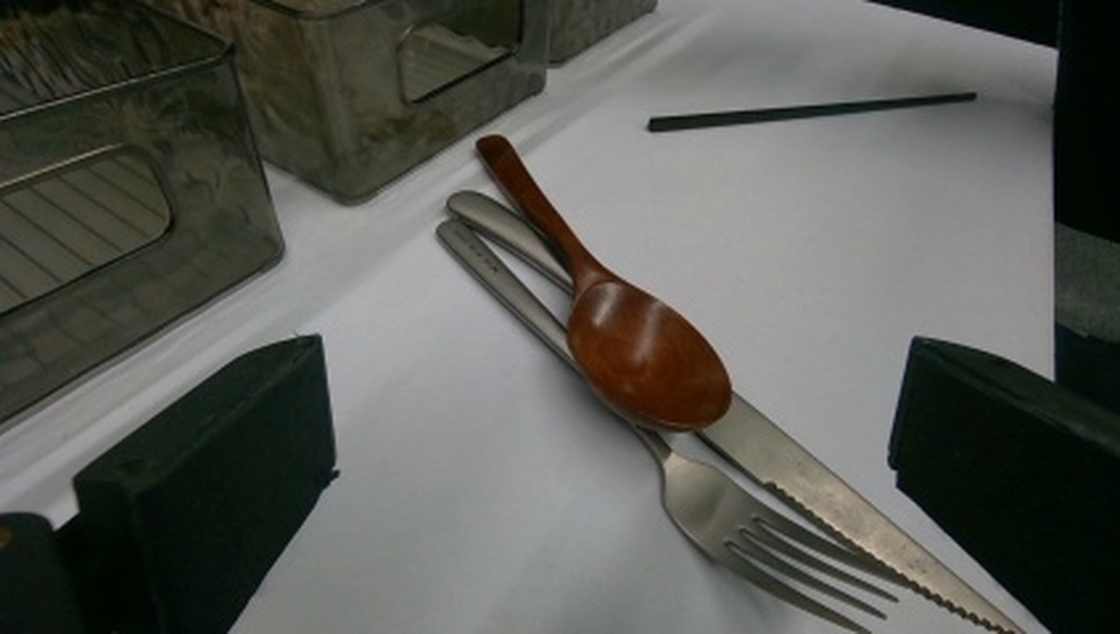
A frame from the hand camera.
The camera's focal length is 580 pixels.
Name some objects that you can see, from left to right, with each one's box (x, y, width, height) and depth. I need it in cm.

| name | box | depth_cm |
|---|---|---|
| clear plastic bin | [0, 0, 283, 428] | 23.2 |
| clear plastic bin | [145, 0, 404, 203] | 21.1 |
| silver metal fork | [436, 219, 462, 412] | 16.1 |
| silver serrated knife | [446, 193, 576, 441] | 18.1 |
| brown wooden spoon | [475, 135, 257, 296] | 17.5 |
| black chopstick | [647, 92, 330, 40] | 34.6 |

